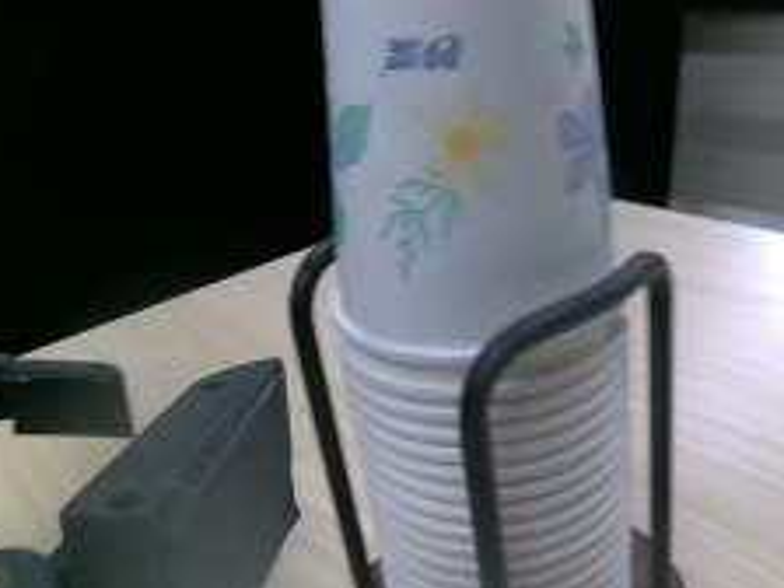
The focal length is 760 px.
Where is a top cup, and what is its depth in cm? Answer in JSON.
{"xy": [460, 40], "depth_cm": 13.8}
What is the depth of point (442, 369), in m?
0.161
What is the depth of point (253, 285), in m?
0.522
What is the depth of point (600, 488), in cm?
18.6
